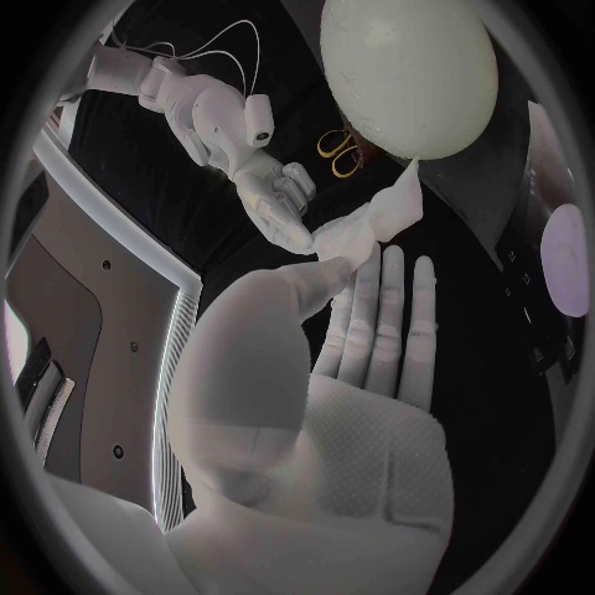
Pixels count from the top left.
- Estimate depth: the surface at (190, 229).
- 1.22 meters
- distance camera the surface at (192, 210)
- 1.11 meters
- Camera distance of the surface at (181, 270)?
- 1.38 meters
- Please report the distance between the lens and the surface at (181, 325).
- 1.27 meters
